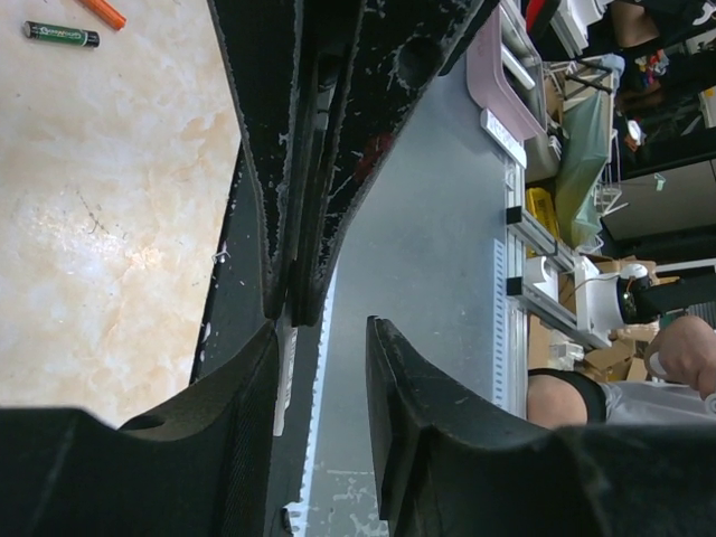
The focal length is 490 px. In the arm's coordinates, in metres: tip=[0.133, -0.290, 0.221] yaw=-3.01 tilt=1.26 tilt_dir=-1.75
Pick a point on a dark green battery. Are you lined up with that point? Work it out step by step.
Dark green battery: pixel (46, 33)
Going straight down, the gripper lands at: (85, 363)
Offset right in the picture ≈ -0.055 m
Offset up in the picture ≈ 0.200 m
Picture right, in the arm's axes = (cos(yaw), sin(yaw)) = (cos(-3.01), sin(-3.01)) = (-0.991, -0.131)
Picture up, in the arm's axes = (-sin(yaw), cos(yaw)) = (0.131, -0.991)
Move = offset right × picture right + offset up × picture up = -0.055 × (-0.991, -0.131) + 0.200 × (0.131, -0.991) = (0.081, -0.191) m
New position = tip + move = (0.133, -0.290) + (0.081, -0.191) = (0.214, -0.481) m
Distance to move = √(0.081² + (-0.191)²) = 0.207 m
Lined up (within 0.02 m)? 0.207 ≥ 0.02, so no
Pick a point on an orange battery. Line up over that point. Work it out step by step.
Orange battery: pixel (118, 22)
Going straight down, the gripper lands at: (85, 363)
Offset right in the picture ≈ -0.014 m, ignoring height (the point only appears right of the landing spot because of the viewpoint)
Offset up in the picture ≈ 0.234 m
Picture right, in the arm's axes = (cos(yaw), sin(yaw)) = (cos(-3.01), sin(-3.01)) = (-0.991, -0.131)
Picture up, in the arm's axes = (-sin(yaw), cos(yaw)) = (0.131, -0.991)
Move = offset right × picture right + offset up × picture up = -0.014 × (-0.991, -0.131) + 0.234 × (0.131, -0.991) = (0.045, -0.230) m
New position = tip + move = (0.133, -0.290) + (0.045, -0.230) = (0.178, -0.520) m
Distance to move = √(0.045² + (-0.230)²) = 0.234 m
Lined up before moving (within 0.02 m)? 0.234 ≥ 0.02, so no
